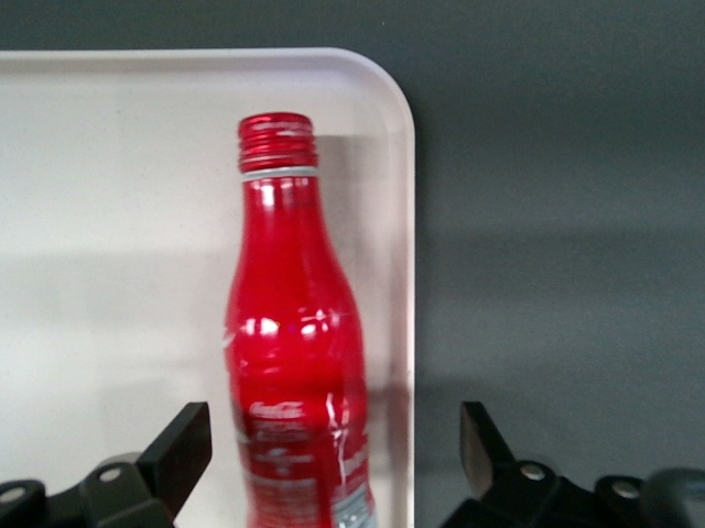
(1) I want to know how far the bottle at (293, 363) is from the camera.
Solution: 137mm.
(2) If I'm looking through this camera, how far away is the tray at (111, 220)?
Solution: 182mm or so.
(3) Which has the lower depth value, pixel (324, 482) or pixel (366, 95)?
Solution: Pixel (324, 482) is closer.
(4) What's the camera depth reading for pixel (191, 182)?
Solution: I'd estimate 180mm.
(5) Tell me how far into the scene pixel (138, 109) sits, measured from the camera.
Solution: Roughly 176mm from the viewpoint.
